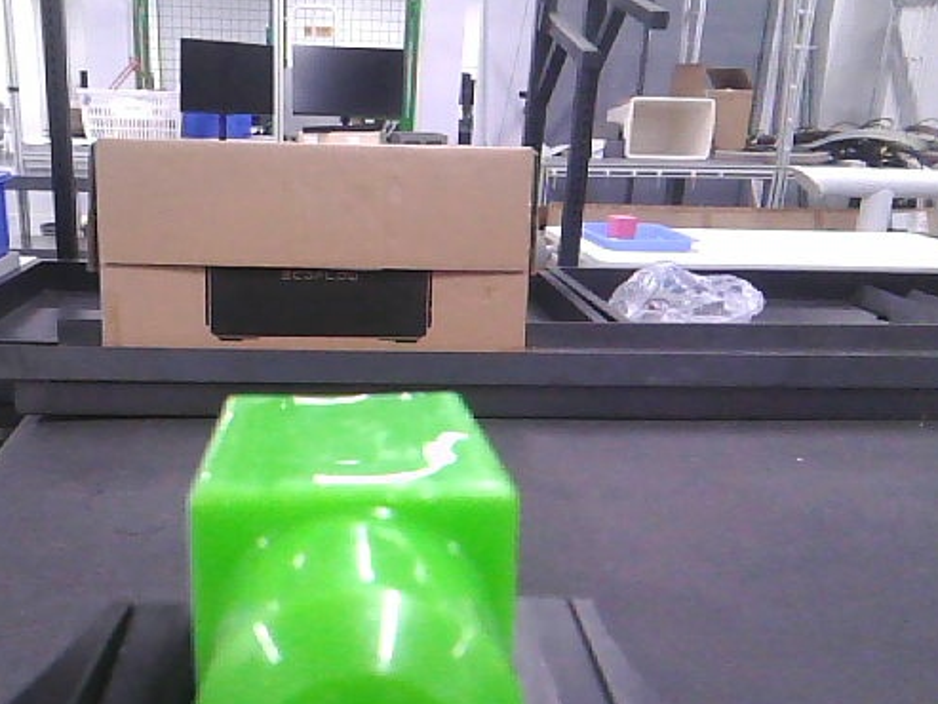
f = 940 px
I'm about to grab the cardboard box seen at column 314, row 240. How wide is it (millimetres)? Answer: 204 mm
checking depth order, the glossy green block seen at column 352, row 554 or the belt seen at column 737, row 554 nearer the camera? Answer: The glossy green block
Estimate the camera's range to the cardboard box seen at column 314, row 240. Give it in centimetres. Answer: 95.4 cm
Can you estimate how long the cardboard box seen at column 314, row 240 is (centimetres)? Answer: 44.0 cm
